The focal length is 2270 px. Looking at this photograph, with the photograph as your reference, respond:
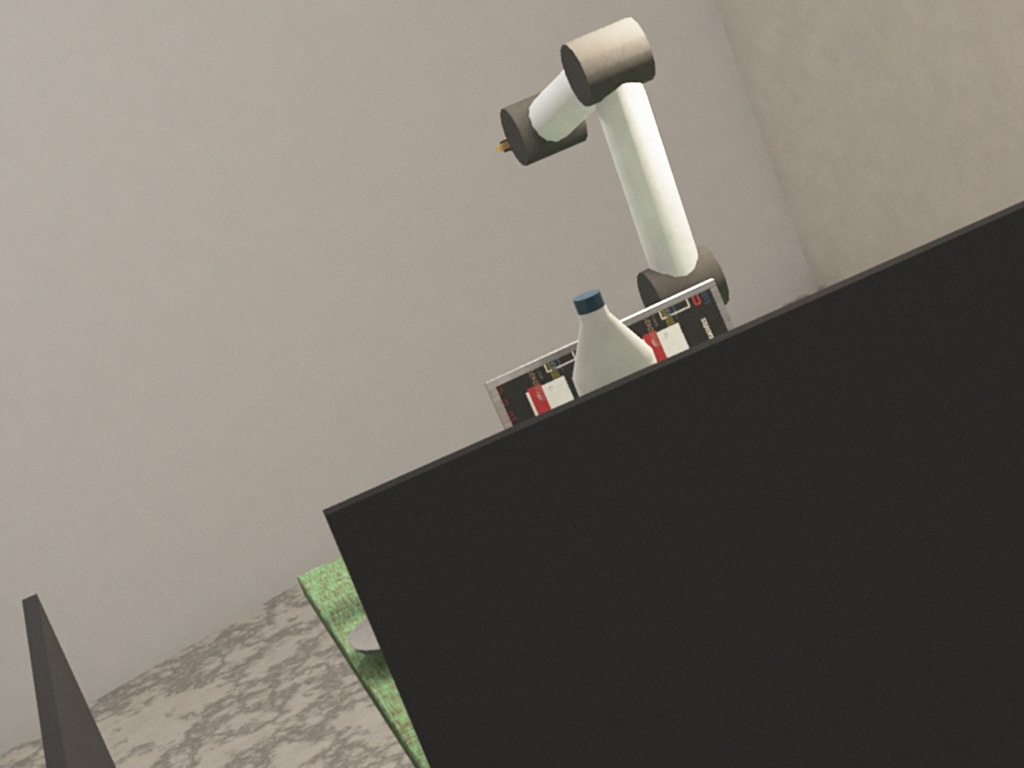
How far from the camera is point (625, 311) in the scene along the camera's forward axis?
6.031 meters

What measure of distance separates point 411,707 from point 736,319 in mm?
4471

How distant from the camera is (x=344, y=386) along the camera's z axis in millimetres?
5575

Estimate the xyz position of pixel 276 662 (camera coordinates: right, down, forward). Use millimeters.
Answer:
(-520, 615, 5006)

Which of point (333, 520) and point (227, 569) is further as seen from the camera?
point (227, 569)

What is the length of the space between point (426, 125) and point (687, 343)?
3.091 metres

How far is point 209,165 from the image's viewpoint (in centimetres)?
537.6

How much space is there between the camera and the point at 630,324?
8.788 feet

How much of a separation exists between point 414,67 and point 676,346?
3.109 metres

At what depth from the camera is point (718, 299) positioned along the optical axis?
2707mm

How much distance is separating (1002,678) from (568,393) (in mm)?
816

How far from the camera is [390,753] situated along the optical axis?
4.257 m

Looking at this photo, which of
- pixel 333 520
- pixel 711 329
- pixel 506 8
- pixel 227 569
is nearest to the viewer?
pixel 333 520

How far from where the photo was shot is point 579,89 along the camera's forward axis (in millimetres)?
2728

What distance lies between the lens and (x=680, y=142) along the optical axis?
6.125m

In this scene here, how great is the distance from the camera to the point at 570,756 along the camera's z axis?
187.9 cm

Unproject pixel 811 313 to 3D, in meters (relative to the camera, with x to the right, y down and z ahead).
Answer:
(0.247, -0.058, 1.871)

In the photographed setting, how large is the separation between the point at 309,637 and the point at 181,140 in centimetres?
121.3

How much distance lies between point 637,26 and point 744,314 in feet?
11.764

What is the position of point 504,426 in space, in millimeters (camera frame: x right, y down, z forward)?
(-9, 49, 2637)

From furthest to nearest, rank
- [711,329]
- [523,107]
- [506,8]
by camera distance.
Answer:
[506,8] → [523,107] → [711,329]

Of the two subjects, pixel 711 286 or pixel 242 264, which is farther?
pixel 242 264

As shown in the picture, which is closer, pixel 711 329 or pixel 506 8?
pixel 711 329
